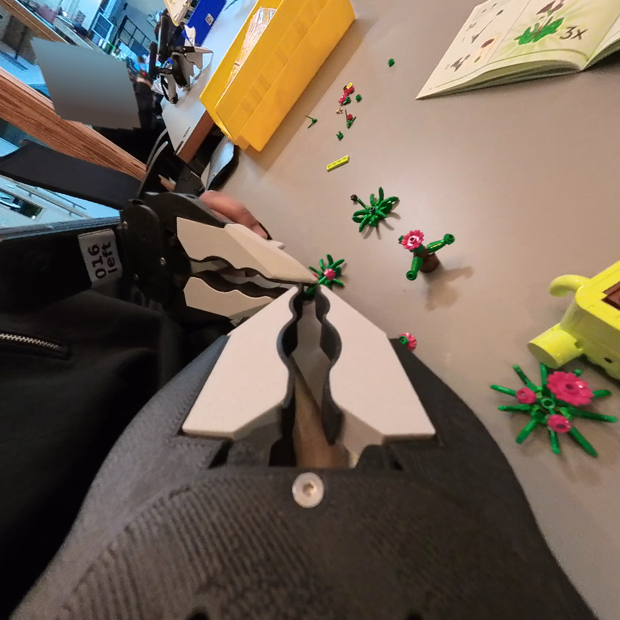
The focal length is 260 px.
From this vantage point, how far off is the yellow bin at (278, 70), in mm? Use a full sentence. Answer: The depth of the yellow bin at (278, 70) is 435 millimetres.
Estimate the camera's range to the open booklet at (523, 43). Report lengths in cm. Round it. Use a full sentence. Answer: The open booklet at (523, 43) sits 20 centimetres from the camera.
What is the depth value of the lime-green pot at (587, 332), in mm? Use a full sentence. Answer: The distance between the lens and the lime-green pot at (587, 332) is 112 millimetres.
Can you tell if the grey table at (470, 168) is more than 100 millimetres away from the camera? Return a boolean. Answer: true
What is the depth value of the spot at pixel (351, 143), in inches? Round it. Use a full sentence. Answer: Along the camera's viewing axis, the spot at pixel (351, 143) is 13 inches out.
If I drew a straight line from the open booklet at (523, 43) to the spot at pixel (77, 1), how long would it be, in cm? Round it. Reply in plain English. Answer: Straight-line distance, the open booklet at (523, 43) to the spot at pixel (77, 1): 722 centimetres.
